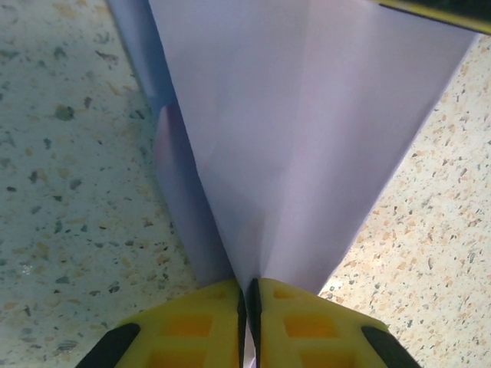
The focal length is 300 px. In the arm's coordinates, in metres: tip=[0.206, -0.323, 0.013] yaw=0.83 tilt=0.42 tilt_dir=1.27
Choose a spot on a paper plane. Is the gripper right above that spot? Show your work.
Paper plane: pixel (307, 130)
Spot straight below the gripper: (246, 287)
Error right in the picture ~ 0.020 m
Error up in the picture ~ 0.048 m
Picture right, in the arm's axes = (cos(yaw), sin(yaw)) = (cos(0.83), sin(0.83)) = (0.675, 0.738)
Picture up, in the arm's axes = (-sin(yaw), cos(yaw)) = (-0.738, 0.675)
Move = error right * picture right + error up * picture up = 0.020 * (0.675, 0.738) + 0.048 * (-0.738, 0.675) = (-0.022, 0.047) m
New position = tip + move = (0.206, -0.323) + (-0.022, 0.047) = (0.184, -0.276) m
Distance to move = sqrt((-0.022)**2 + 0.047**2) = 0.052 m
Lined up (within 0.02 m)? 0.052 >= 0.02, so no
